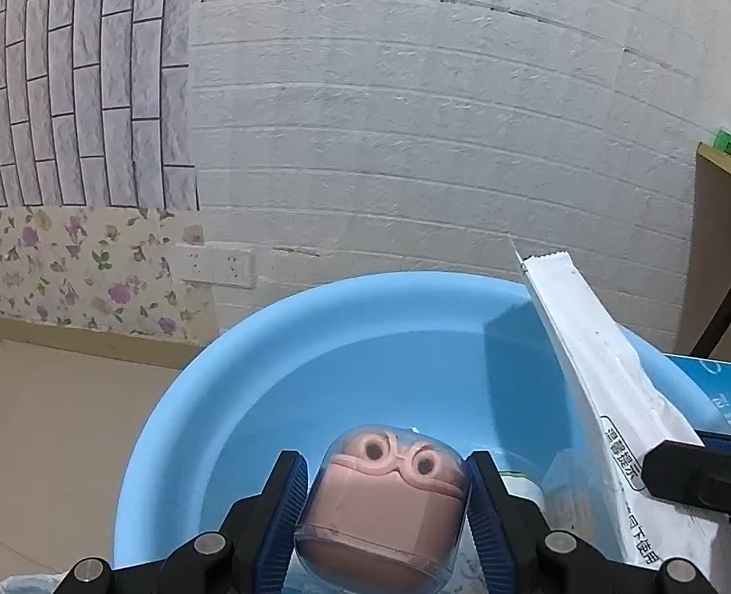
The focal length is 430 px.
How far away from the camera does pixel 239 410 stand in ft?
0.541

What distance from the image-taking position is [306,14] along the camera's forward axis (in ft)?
1.803

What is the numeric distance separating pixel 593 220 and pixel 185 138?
752mm

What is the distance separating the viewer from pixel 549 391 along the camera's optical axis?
21.5 cm

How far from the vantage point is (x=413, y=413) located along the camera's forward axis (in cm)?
22.7

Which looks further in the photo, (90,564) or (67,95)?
(67,95)

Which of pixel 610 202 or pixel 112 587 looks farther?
pixel 610 202

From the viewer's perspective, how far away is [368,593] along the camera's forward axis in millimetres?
83

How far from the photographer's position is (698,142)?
55.9 centimetres

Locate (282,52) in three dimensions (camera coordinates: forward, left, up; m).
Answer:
(0.588, 0.134, 0.396)

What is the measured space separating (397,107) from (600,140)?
1.130ft

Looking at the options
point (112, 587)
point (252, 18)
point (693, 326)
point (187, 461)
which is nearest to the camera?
point (112, 587)

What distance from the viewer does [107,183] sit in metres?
0.739

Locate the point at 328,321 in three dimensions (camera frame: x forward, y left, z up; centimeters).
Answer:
(20.3, 1.8, -1.2)

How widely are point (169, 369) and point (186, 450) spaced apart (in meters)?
1.026

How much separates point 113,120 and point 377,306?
2.473 feet

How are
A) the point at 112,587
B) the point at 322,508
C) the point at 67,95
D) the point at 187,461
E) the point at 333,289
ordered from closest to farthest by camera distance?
1. the point at 112,587
2. the point at 322,508
3. the point at 187,461
4. the point at 333,289
5. the point at 67,95

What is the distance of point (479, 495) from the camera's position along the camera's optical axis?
0.093 meters

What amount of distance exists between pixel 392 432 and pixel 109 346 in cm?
115.8

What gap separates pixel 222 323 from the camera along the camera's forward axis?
928 millimetres

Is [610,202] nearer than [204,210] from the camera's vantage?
Yes

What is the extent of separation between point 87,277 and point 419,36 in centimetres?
89.5

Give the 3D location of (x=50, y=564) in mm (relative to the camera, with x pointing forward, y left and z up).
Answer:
(583, 699, -539)
